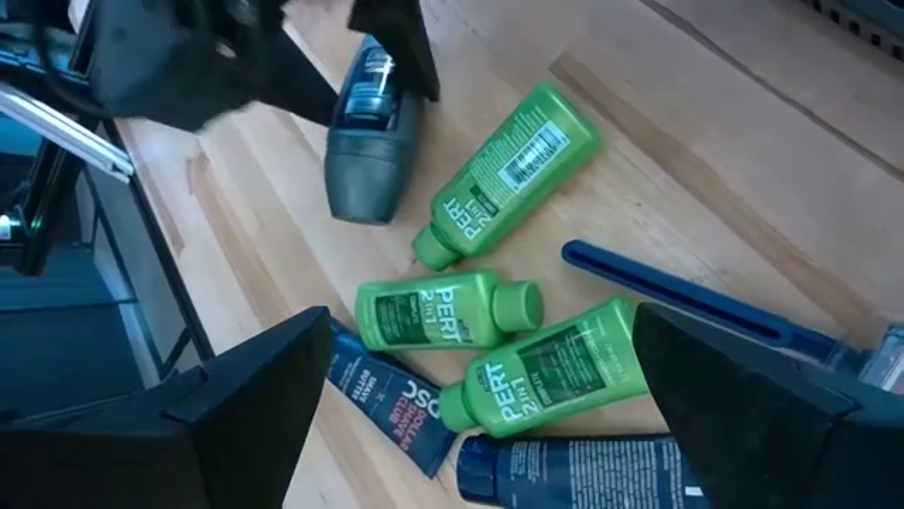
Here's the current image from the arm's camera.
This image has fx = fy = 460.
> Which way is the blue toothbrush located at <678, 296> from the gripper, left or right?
right
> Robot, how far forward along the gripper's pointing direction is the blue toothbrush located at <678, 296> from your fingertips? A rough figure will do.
0.06 m
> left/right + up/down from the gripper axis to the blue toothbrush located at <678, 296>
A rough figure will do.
right by 0.08 m, then down by 0.02 m
